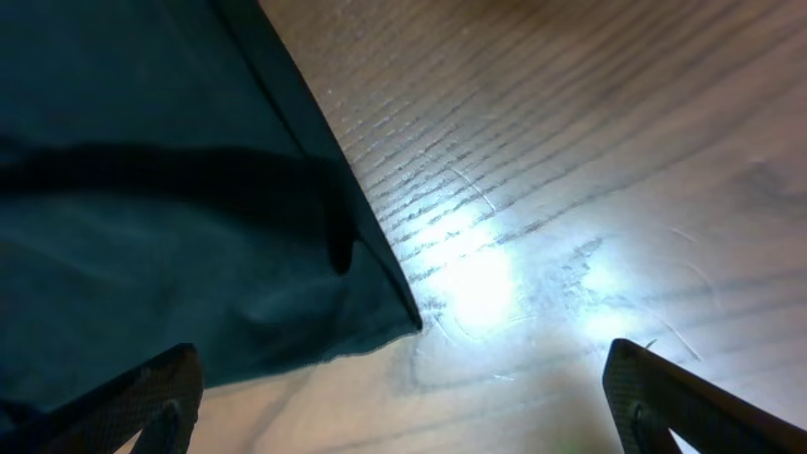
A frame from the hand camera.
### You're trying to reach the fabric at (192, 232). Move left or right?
left

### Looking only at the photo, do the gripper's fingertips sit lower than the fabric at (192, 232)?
yes

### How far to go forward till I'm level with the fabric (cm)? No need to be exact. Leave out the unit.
10

